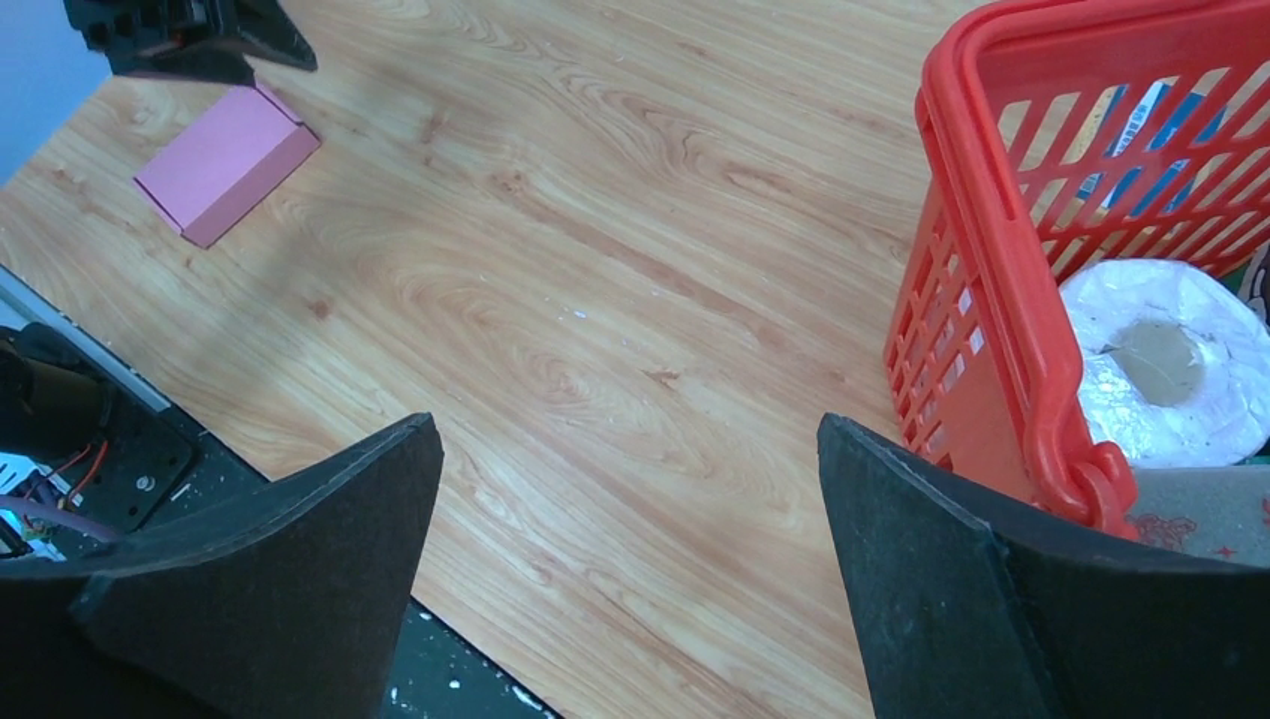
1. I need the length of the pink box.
128 millimetres
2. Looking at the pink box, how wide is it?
86 millimetres
